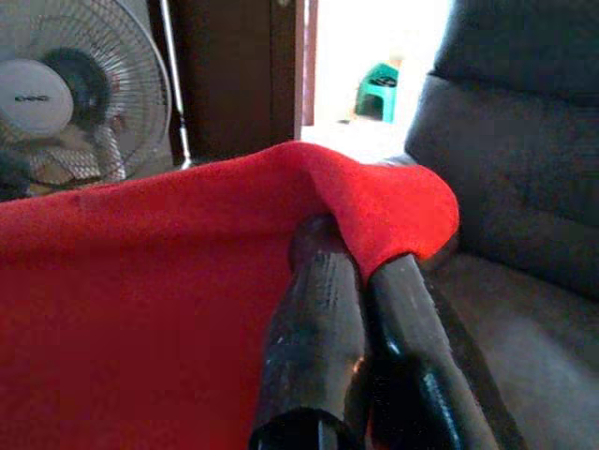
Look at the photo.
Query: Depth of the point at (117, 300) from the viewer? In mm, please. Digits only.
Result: 112
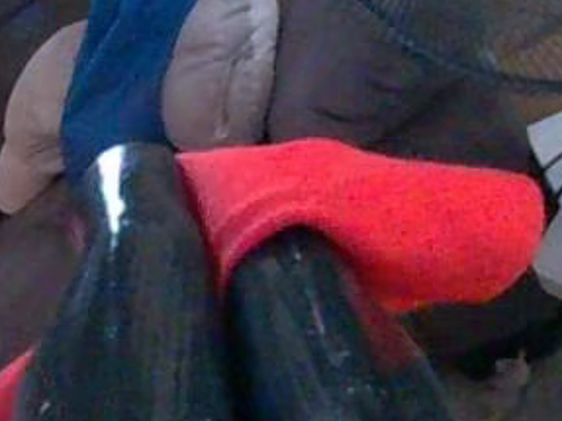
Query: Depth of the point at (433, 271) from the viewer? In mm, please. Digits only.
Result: 80
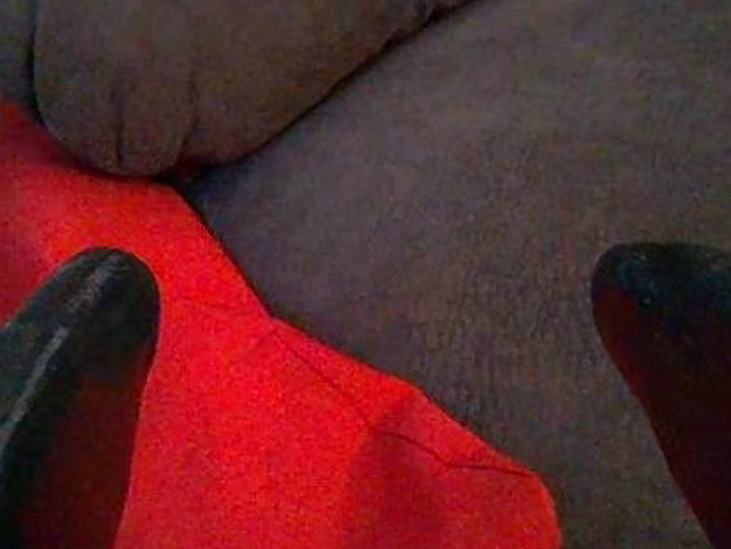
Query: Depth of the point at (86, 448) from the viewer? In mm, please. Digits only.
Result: 71
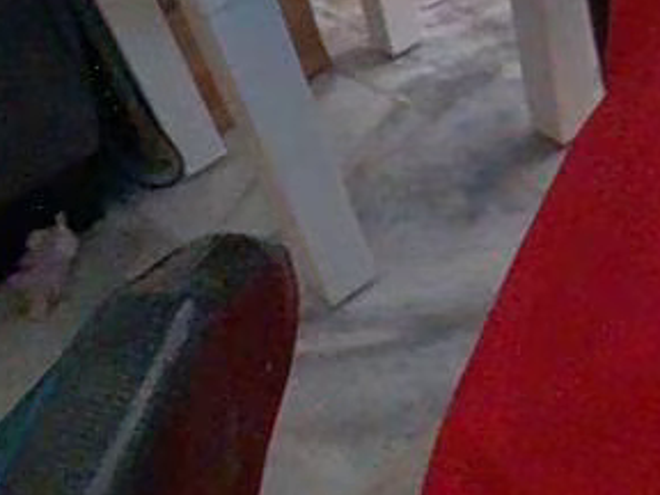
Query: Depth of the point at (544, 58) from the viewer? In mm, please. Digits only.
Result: 813
